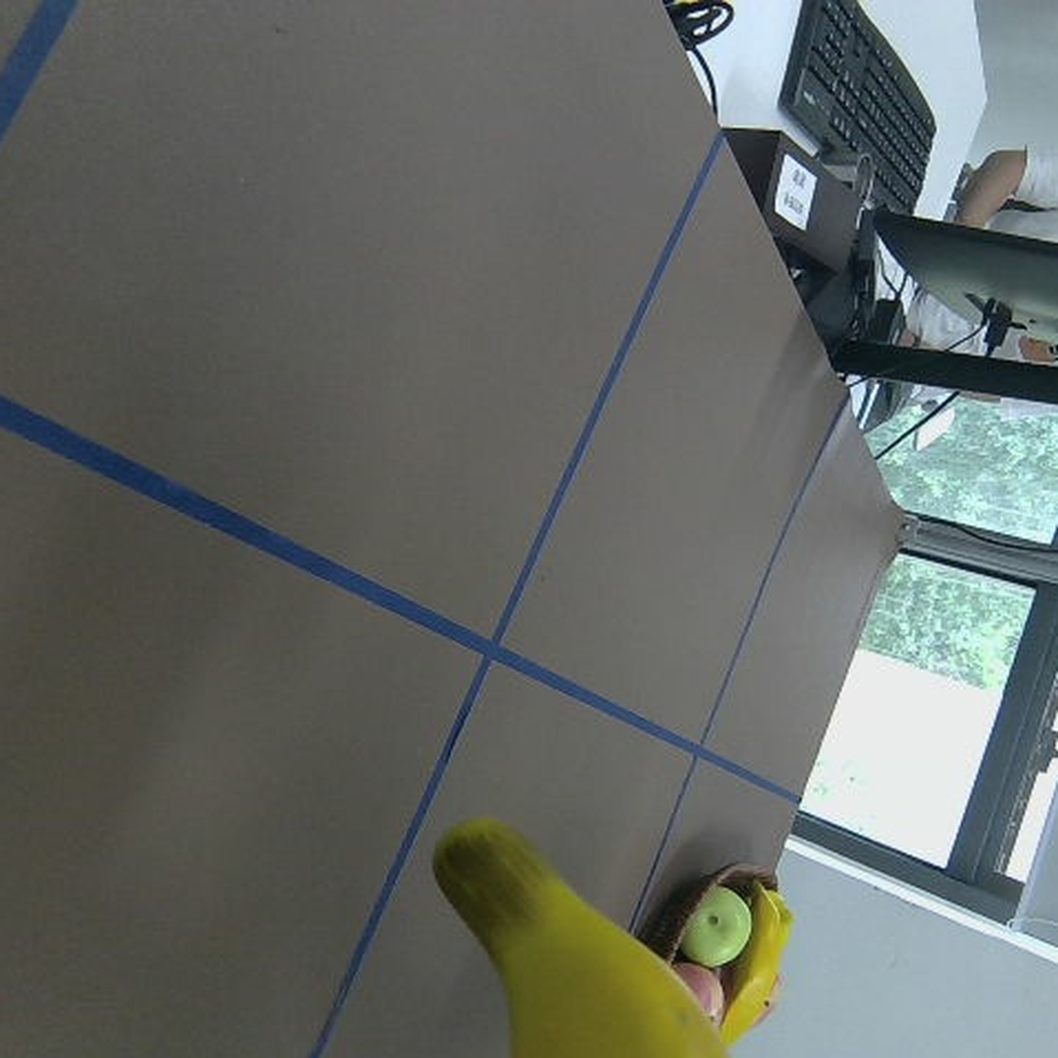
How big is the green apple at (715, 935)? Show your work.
True size ≈ 7.7 cm
Edge pixels: (698, 964), (739, 896)
Size in pixels = sqrt((739 - 698)^2 + (964 - 896)^2) = 79 px
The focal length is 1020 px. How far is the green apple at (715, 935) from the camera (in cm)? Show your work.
Distance = focal length * true size / size in pixels = 1020 * 7.7 / 79 = 99.4 cm
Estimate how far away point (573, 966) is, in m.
0.173
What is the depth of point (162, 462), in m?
0.422
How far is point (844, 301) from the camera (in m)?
1.166
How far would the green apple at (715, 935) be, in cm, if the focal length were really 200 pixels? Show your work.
Distance = focal length * true size / size in pixels = 200 * 7.7 / 79 = 19.5 cm
